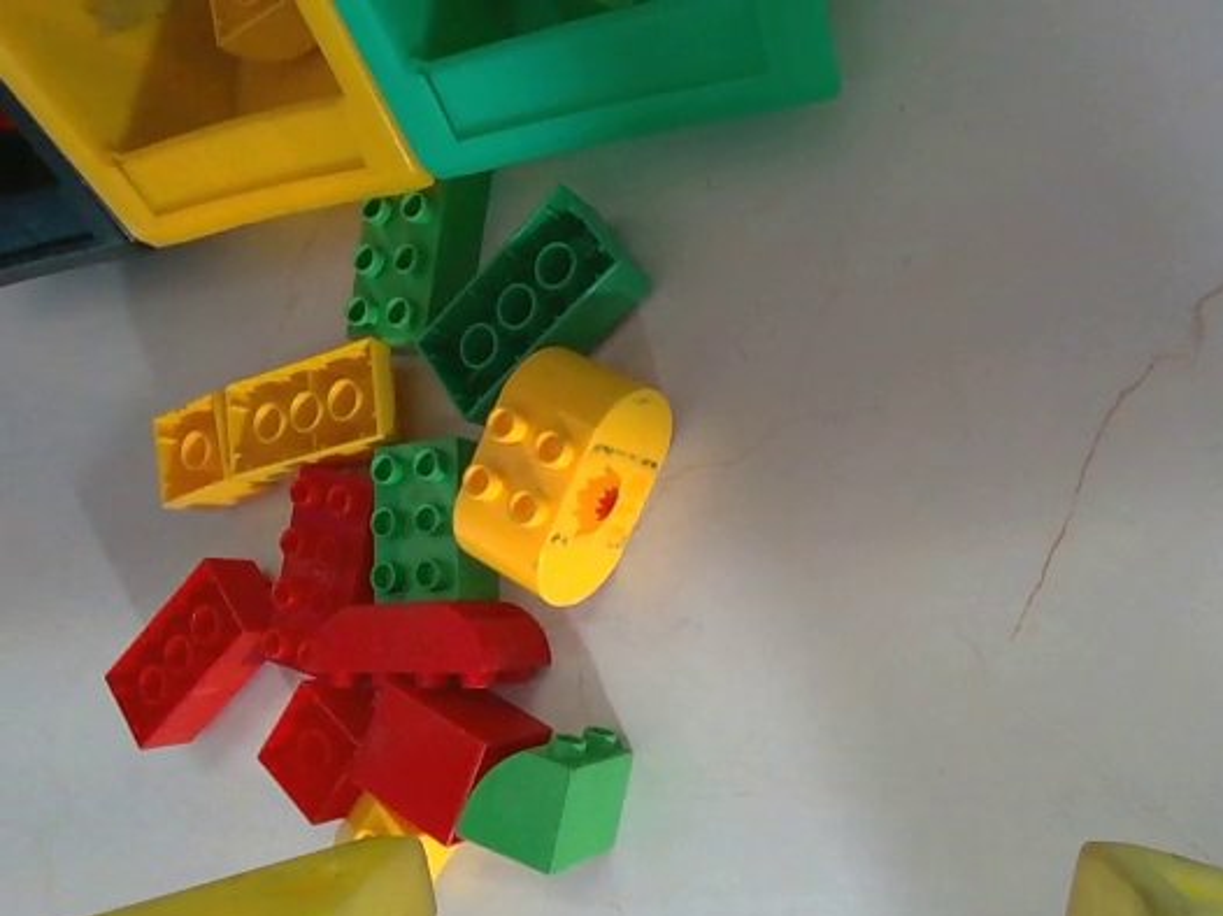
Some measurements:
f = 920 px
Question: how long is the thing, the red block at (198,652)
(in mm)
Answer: 70

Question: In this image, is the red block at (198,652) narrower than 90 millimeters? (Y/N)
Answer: Y

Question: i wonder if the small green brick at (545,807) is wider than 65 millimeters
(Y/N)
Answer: N

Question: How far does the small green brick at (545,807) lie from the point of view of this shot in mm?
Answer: 232

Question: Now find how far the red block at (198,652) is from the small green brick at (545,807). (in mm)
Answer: 149

